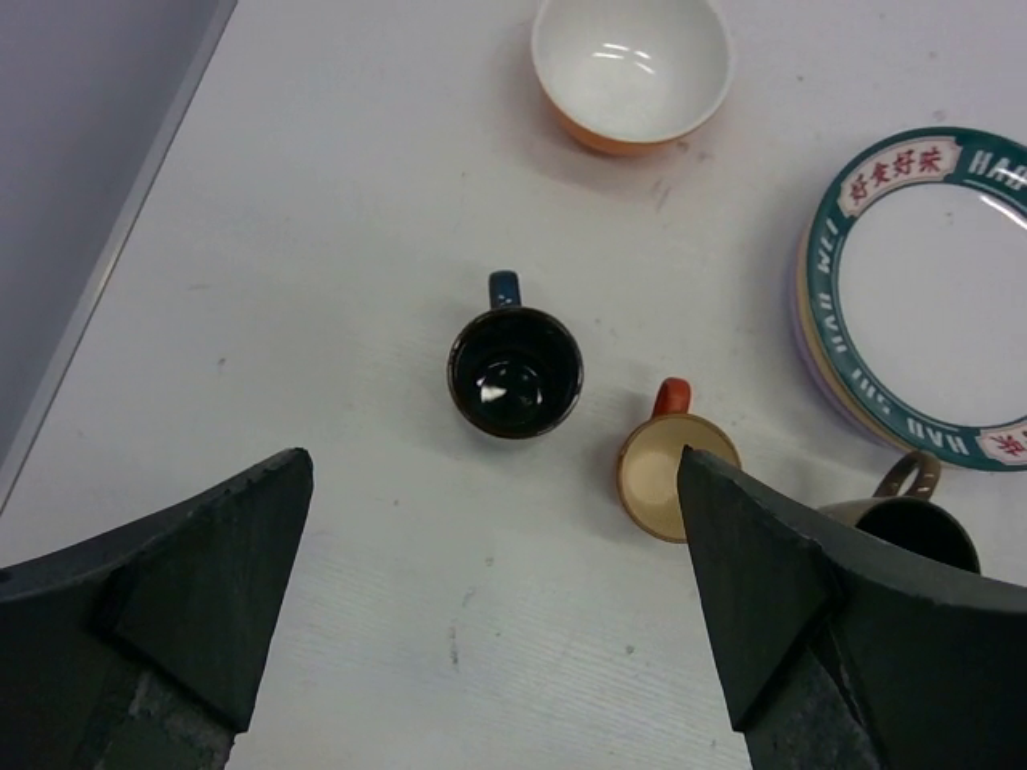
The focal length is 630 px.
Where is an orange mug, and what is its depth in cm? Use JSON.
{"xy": [650, 453], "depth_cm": 34.2}
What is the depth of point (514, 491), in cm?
35.8
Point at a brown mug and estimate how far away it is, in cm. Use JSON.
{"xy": [904, 520], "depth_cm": 29.1}
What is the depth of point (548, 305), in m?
0.378
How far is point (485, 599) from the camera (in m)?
0.347
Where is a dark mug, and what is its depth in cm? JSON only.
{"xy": [515, 369], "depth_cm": 35.7}
